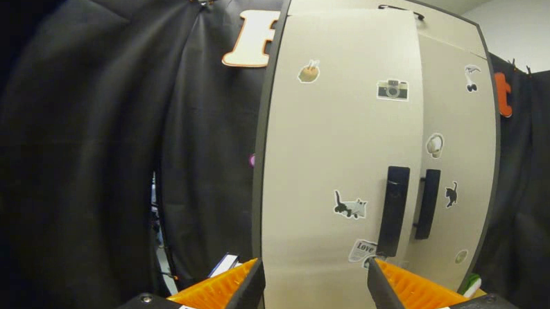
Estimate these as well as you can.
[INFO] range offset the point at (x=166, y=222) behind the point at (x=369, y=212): 40.1 cm.
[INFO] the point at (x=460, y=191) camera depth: 29.8 cm.
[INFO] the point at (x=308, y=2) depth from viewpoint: 37.7 cm.
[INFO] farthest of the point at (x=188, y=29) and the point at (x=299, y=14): The point at (x=188, y=29).
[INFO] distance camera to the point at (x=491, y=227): 53.6 cm.
